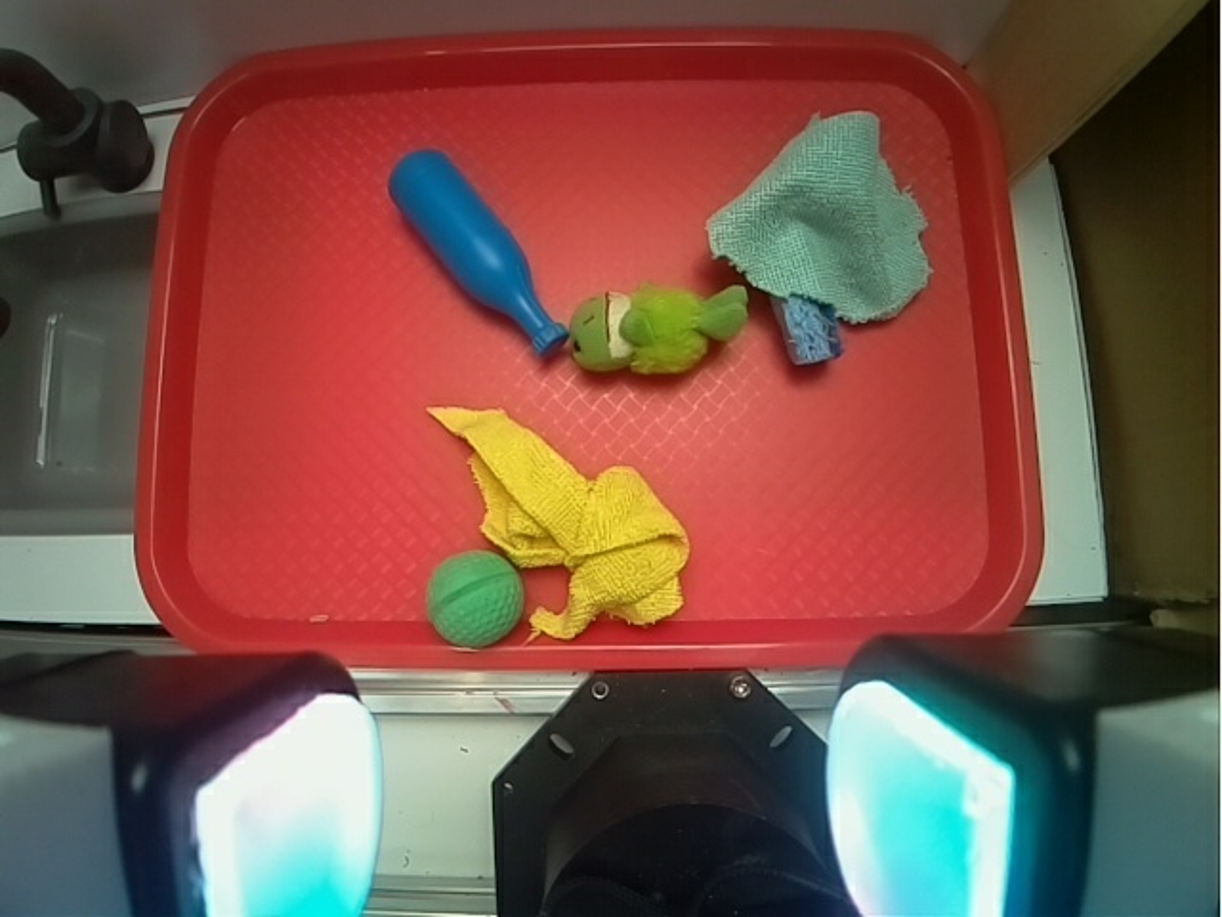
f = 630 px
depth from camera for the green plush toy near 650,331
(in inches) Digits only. 10.9
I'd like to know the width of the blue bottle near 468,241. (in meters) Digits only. 0.034
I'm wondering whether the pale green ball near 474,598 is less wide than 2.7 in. yes
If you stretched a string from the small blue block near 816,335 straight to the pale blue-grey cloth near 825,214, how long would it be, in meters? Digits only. 0.053
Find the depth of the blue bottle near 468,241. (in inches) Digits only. 11.5
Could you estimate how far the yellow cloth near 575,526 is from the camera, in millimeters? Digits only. 266
